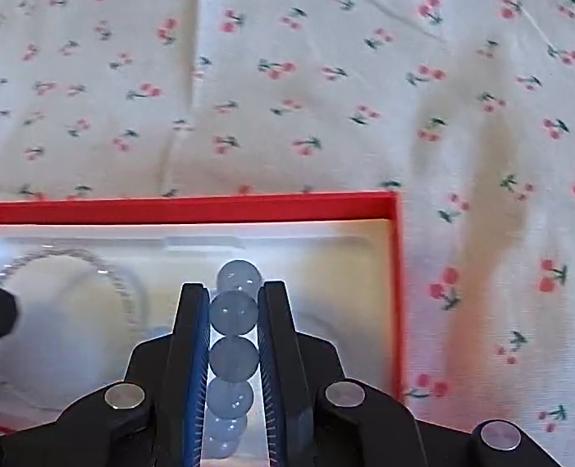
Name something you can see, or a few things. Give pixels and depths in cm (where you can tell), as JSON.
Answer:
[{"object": "clear strand", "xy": [102, 266]}, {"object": "red box", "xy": [184, 204], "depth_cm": 17.5}, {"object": "blue bracelet", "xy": [234, 356]}]

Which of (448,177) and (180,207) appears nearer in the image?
(180,207)

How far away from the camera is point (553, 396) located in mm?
166

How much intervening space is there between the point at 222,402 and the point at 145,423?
0.05 meters

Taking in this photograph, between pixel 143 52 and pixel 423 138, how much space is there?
0.17 metres

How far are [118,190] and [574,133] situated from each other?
220 mm

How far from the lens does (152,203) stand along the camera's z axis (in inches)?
6.97

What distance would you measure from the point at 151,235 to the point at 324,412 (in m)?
0.12

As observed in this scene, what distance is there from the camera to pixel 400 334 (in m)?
0.15

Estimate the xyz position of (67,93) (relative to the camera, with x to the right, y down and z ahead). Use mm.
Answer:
(-133, -83, 278)

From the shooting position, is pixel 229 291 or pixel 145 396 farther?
pixel 229 291

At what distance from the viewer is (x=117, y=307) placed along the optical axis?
0.597ft

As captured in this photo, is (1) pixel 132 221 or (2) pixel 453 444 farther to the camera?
(1) pixel 132 221

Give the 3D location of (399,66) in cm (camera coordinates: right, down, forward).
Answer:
(5.9, -8.4, 24.5)

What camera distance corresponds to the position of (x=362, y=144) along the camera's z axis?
225mm

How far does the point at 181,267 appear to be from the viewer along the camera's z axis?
184 mm

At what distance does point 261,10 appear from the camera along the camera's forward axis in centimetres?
26.4

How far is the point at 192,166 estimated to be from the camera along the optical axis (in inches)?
9.41
